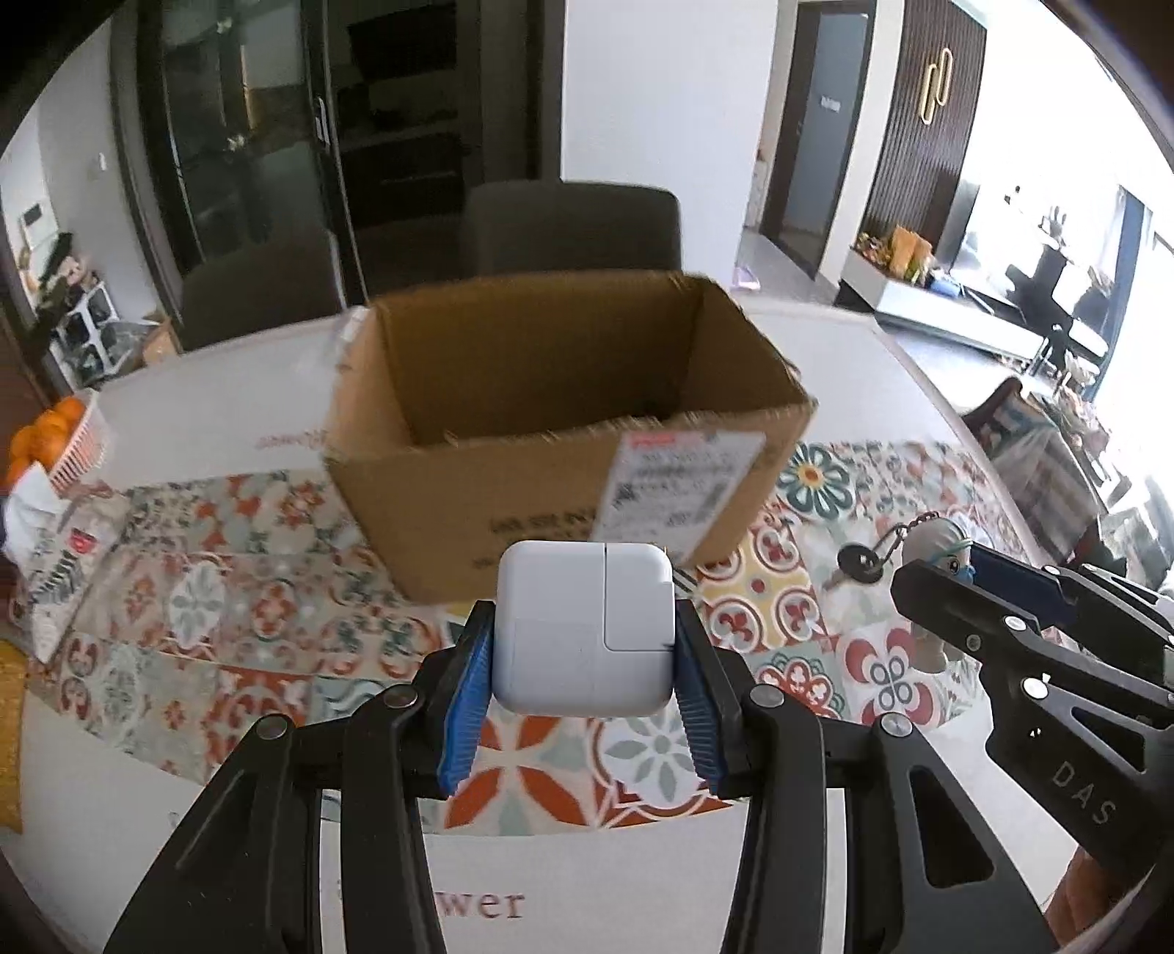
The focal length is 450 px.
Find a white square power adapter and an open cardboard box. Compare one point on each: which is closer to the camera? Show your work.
White square power adapter: at (585, 628), depth ~ 10.2 cm
Open cardboard box: at (544, 412), depth ~ 36.1 cm
Depths: 10.2 < 36.1
Closer: white square power adapter
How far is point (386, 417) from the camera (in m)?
0.279
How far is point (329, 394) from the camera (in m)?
0.431
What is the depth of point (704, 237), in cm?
127.5
